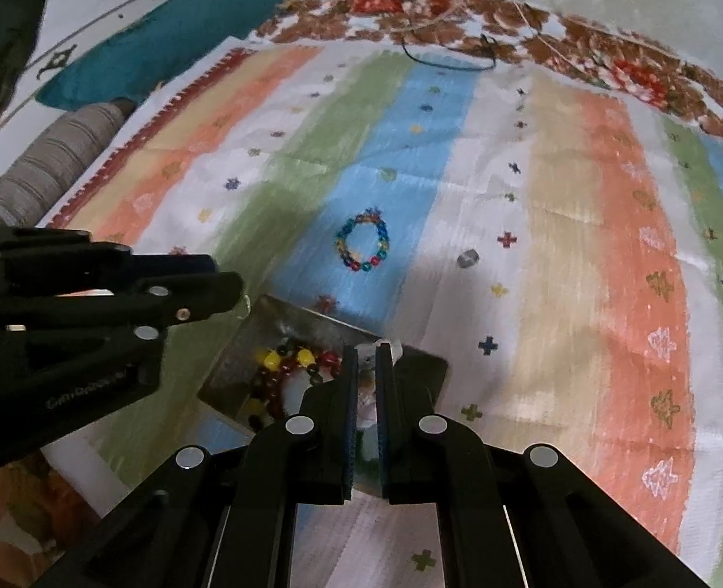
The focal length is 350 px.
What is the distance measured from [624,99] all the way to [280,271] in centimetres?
70.4

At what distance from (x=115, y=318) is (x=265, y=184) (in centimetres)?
34.6

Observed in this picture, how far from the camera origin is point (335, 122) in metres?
0.457

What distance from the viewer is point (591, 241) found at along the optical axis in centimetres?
31.1

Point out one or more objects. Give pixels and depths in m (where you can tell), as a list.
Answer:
- multicolored bracelet (363, 244)
- red-and-yellow bracelet (287, 375)
- cloth (574, 219): 0.327 m

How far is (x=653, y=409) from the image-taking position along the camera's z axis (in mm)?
217

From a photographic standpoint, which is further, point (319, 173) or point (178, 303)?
point (319, 173)

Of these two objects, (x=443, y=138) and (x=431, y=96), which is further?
(x=431, y=96)

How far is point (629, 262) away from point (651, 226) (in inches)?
3.35

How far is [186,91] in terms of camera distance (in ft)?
1.962

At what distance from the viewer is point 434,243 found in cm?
33.0

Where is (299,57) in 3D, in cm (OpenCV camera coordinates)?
(-13.3, -48.8, 60.7)

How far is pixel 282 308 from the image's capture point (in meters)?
0.246

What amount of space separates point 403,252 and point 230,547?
11.90 inches

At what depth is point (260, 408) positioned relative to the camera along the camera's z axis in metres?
0.258

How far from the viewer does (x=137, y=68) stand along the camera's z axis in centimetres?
54.1

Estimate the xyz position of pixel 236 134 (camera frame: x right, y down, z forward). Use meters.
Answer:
(-0.191, -0.237, 0.470)

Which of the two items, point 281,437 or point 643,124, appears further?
point 643,124
